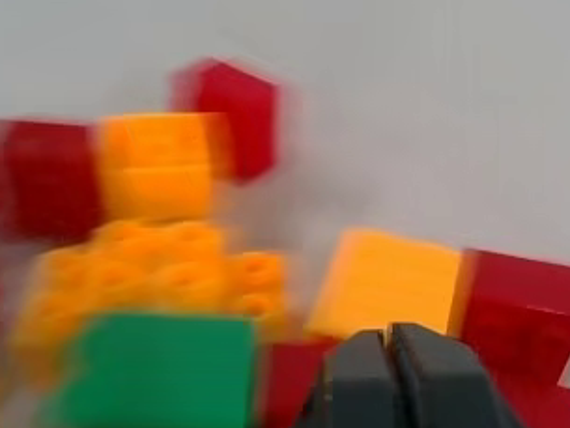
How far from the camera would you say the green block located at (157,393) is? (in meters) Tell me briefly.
About 0.148m.
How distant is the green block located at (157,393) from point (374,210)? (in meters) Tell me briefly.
Roughly 0.117m.
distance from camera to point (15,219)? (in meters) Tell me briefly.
0.223m from the camera.
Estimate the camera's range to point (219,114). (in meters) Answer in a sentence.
I'd estimate 0.240m.
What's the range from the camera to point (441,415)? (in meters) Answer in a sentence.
It's roughly 0.067m from the lens.
